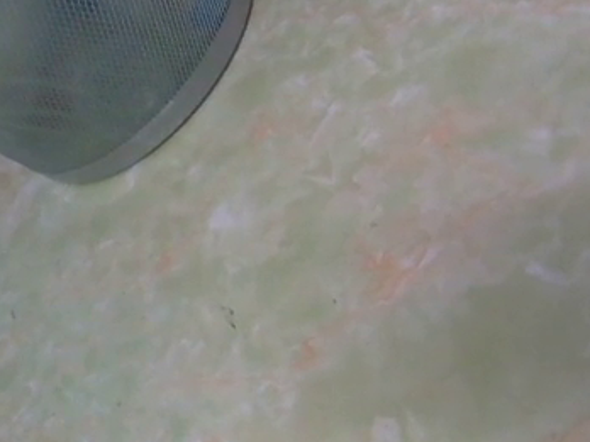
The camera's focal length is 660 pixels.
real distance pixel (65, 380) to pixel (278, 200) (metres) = 0.162
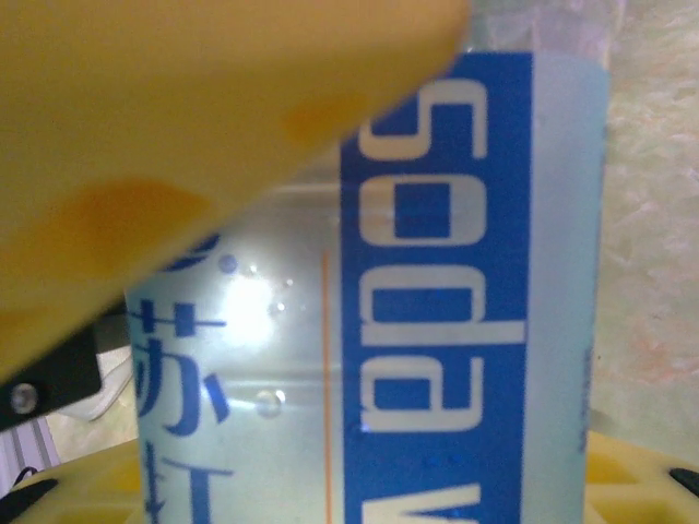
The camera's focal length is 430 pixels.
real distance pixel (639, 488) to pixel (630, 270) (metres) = 0.252
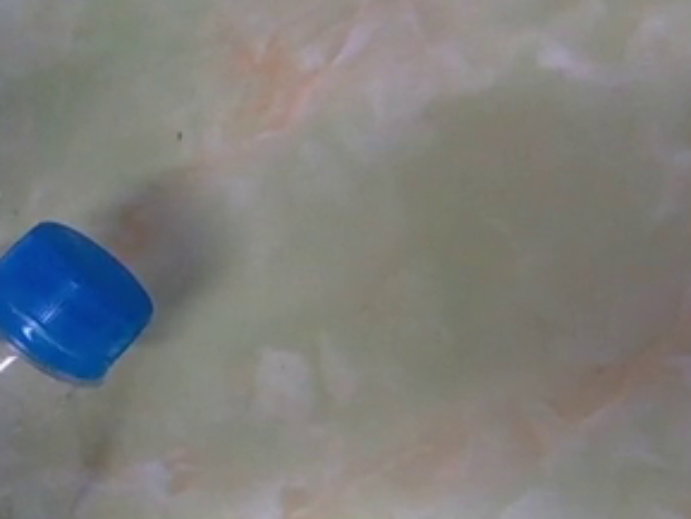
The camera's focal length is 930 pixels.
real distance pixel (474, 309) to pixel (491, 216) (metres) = 0.019
